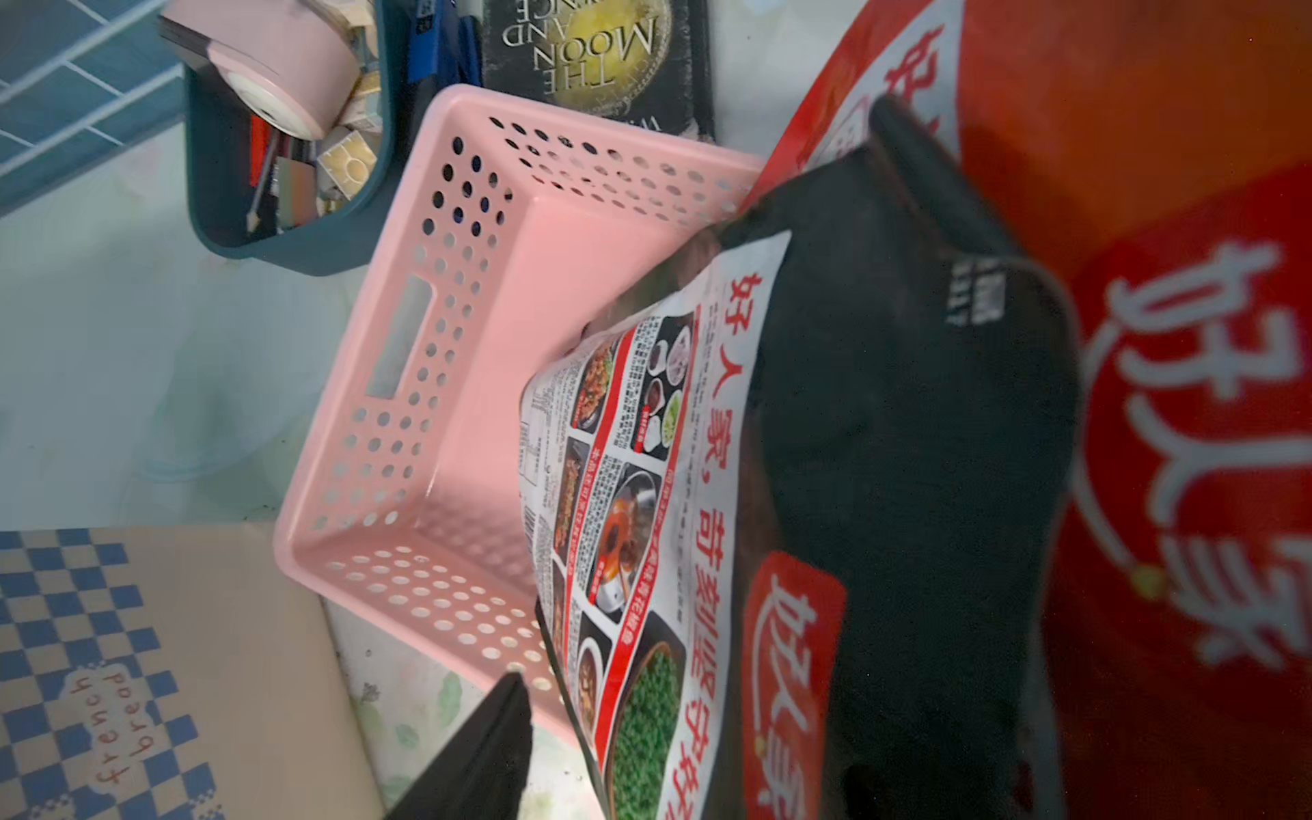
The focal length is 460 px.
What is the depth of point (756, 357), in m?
0.099
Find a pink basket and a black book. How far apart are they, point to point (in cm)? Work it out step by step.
Pink basket: pixel (544, 200), depth ~ 31.0 cm
Black book: pixel (608, 58), depth ~ 29.4 cm
Gap across the image ~ 9.0 cm
Depth gap = 31.0 - 29.4 = 1.6 cm
Distance = sqrt(gap across the image**2 + depth gap**2) = sqrt(9.0**2 + 1.6**2) = 9.1 cm
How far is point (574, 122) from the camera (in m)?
0.223
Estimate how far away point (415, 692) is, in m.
0.309
